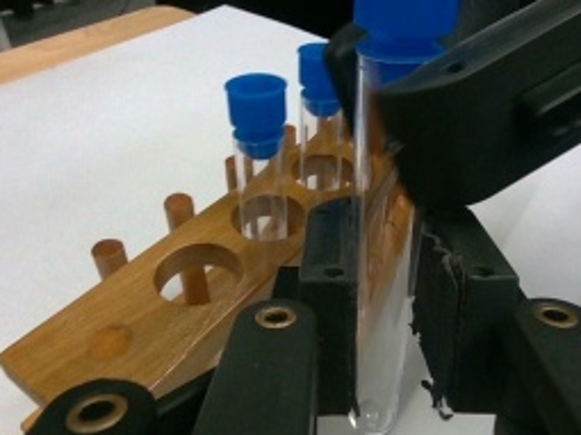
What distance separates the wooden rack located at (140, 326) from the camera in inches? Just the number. 4.8
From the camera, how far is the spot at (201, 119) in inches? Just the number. 14.2
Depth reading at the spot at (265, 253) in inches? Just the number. 5.6
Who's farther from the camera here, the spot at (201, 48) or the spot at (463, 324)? spot at (201, 48)
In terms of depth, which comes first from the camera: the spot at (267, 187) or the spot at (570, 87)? spot at (570, 87)
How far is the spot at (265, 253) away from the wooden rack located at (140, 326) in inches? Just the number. 1.5
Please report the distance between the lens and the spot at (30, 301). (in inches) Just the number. 9.3
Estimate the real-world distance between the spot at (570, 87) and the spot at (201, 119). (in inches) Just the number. 12.3
